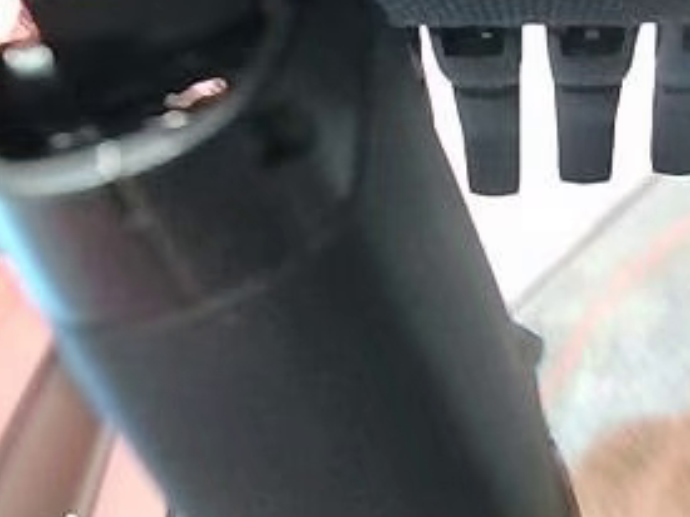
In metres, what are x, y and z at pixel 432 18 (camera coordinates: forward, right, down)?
(0.075, 0.009, -0.024)

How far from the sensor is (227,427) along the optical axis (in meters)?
0.07

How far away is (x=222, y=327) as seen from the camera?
0.06 meters

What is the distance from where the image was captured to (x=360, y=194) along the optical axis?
0.203 ft

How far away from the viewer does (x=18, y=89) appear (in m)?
0.07

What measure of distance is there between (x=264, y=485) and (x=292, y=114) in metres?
0.04

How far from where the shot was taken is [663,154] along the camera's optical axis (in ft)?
0.43

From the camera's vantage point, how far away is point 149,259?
6.1cm

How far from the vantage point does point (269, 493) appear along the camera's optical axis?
75 mm

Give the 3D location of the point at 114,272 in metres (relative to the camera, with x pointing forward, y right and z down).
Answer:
(0.063, -0.017, 0.001)

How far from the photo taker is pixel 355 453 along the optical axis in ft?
0.24

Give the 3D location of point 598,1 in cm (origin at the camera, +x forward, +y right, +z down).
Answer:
(6.7, 2.3, -2.5)

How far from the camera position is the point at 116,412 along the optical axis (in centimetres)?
7.4

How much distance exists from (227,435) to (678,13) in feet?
0.19
